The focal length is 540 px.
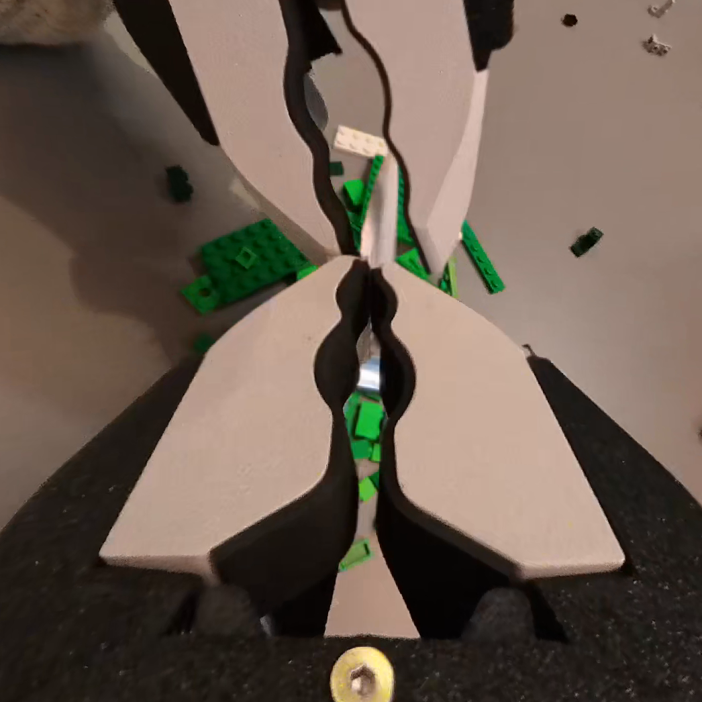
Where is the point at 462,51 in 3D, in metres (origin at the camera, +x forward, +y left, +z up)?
(0.119, -0.026, 0.070)

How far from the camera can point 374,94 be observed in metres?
0.33

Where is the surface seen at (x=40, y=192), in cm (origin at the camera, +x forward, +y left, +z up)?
(26.2, 15.0, 7.9)

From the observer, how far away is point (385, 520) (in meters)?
0.08

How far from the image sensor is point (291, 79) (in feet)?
0.44

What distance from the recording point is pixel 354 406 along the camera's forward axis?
0.828 feet

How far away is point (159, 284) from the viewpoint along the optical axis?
258 mm

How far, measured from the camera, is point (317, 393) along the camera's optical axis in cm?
8.8

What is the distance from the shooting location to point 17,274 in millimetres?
247

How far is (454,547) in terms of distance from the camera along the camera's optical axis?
67 millimetres

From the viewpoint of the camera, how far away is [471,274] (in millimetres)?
294
